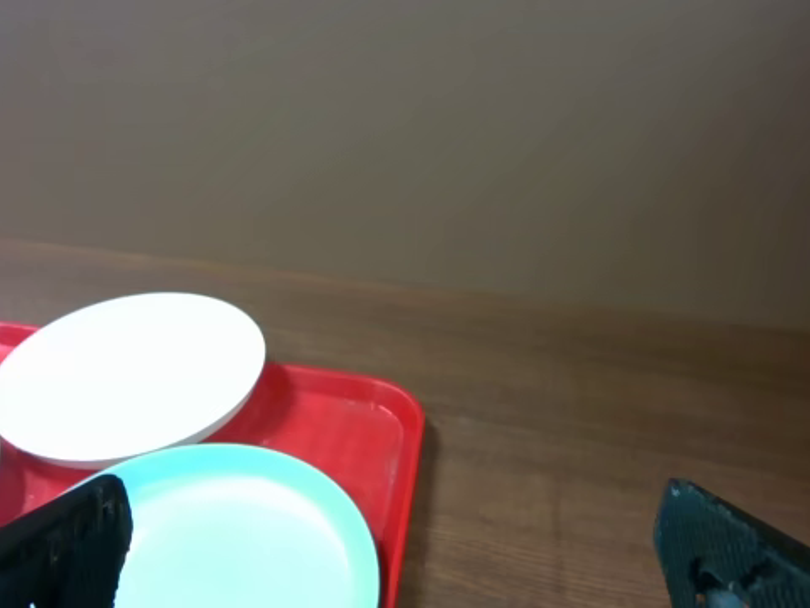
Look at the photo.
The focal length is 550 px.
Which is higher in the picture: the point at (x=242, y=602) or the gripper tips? In the picture, the gripper tips appear higher than the point at (x=242, y=602).
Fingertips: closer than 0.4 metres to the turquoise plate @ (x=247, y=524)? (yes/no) yes
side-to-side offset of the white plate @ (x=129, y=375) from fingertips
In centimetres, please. 20.8 centimetres to the left to line up with the white plate @ (x=129, y=375).
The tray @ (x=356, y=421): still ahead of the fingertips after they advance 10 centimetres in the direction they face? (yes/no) yes
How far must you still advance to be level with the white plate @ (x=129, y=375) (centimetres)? Estimated 29.0 centimetres.
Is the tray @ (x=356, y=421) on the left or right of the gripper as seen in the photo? The answer is left.
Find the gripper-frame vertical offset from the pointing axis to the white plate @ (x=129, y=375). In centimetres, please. The up/down move of the end effector in its own frame that lines it up with the white plate @ (x=129, y=375) is 15.8 centimetres down.
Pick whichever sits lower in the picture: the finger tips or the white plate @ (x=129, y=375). In the picture, the finger tips appear lower than the white plate @ (x=129, y=375).
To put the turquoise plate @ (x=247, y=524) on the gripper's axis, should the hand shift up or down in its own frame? For pointing at the turquoise plate @ (x=247, y=524), the required vertical shift in the tool frame is down.
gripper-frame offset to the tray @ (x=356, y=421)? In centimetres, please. In the gripper frame, the offset from the fingertips to the tray @ (x=356, y=421) is 2.9 centimetres to the left, 17.8 centimetres down and 26.1 centimetres forward.
